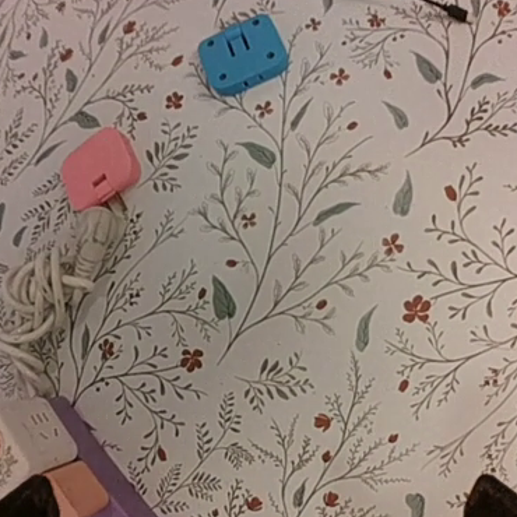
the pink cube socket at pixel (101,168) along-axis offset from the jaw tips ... 12 in
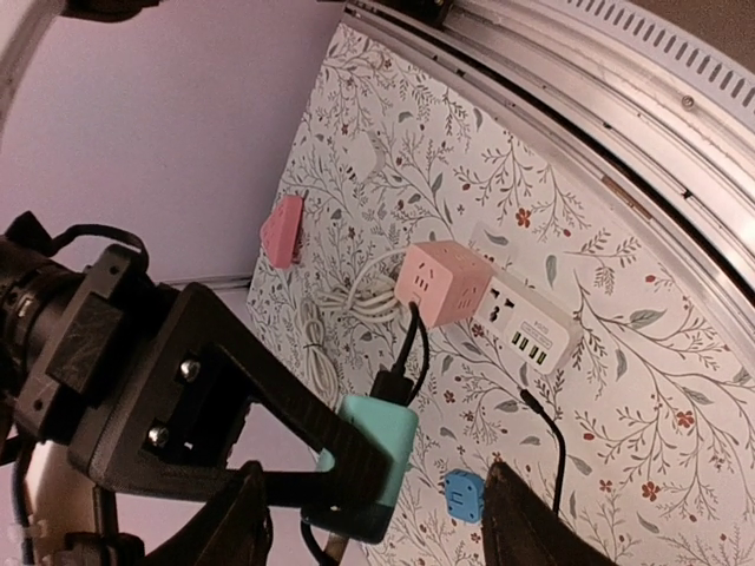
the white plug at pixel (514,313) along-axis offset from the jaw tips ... 10 in
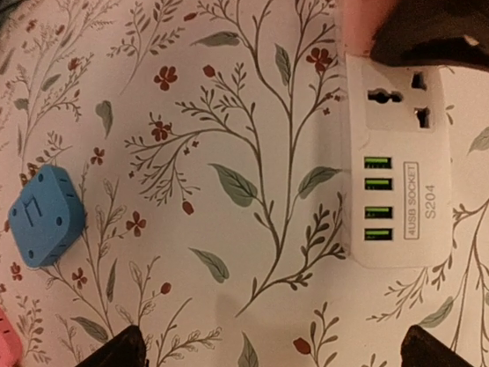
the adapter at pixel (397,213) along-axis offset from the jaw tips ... 2 in
